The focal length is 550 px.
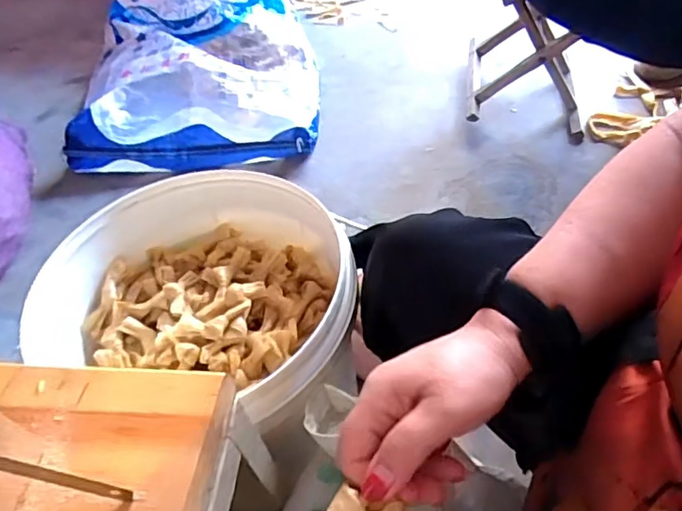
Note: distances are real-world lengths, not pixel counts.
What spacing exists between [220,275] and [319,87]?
2.481 ft

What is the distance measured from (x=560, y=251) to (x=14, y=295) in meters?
1.00

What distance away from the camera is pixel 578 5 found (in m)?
0.79

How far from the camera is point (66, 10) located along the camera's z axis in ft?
5.30

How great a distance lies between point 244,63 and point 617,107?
36.18 inches

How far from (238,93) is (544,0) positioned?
0.63m

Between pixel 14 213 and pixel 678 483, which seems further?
pixel 14 213

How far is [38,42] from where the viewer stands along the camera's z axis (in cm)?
157.6

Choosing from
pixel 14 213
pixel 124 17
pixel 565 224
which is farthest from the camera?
pixel 124 17

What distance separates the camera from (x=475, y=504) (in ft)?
1.57

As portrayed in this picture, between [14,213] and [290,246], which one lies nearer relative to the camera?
[290,246]

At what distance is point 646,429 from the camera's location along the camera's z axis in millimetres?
261

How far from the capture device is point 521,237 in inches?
17.49

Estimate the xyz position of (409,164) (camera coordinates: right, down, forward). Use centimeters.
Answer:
(15.1, -19.4, 114.3)

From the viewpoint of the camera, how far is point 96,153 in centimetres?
116.0

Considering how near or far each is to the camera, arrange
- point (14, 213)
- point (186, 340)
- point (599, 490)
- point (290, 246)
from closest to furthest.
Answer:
point (599, 490) < point (186, 340) < point (290, 246) < point (14, 213)

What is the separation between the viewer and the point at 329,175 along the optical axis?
3.724ft

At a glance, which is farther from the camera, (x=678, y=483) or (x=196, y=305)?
(x=196, y=305)

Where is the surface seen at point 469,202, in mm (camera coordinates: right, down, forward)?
(260, -106, 1059)

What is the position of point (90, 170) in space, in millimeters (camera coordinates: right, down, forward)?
(-470, -174, 1173)

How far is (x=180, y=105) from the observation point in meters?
1.17

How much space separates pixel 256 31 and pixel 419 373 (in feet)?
4.04

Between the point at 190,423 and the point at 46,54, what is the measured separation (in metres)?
1.53
